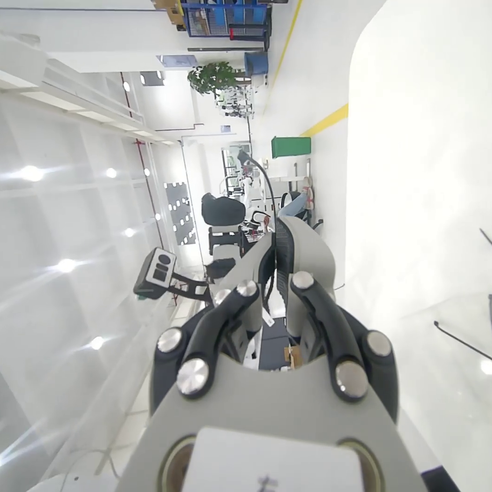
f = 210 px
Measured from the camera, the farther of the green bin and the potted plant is the potted plant.
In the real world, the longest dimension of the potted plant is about 3.6 feet.
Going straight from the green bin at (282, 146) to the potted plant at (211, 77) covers 11.5 feet.
